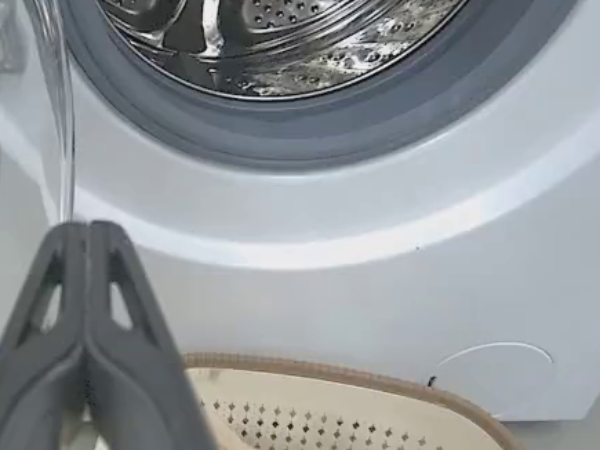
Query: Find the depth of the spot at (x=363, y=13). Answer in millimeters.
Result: 822 millimeters.
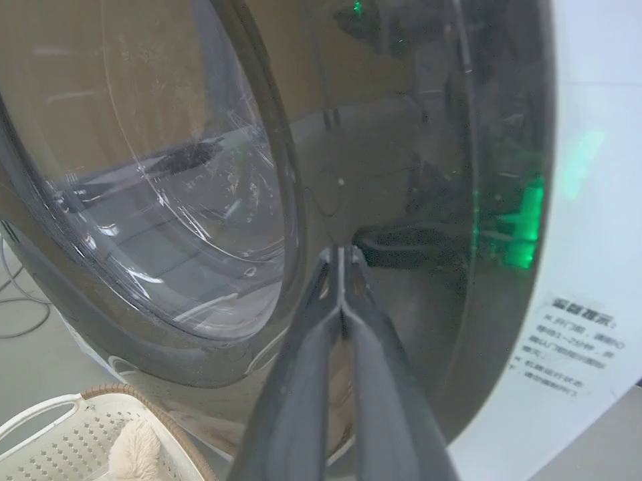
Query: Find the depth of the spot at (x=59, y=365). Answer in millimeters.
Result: 603 millimeters.
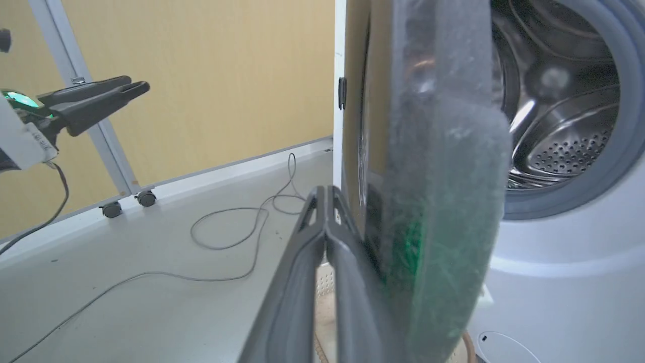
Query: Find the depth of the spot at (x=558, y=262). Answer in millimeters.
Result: 324 millimeters.
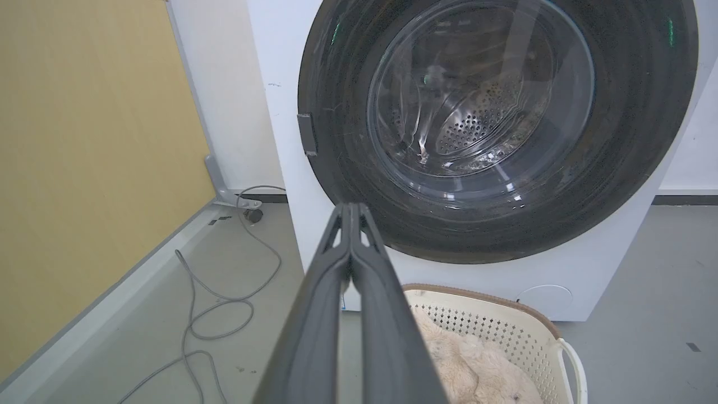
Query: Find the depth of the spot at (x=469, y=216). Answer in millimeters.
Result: 464 millimeters.
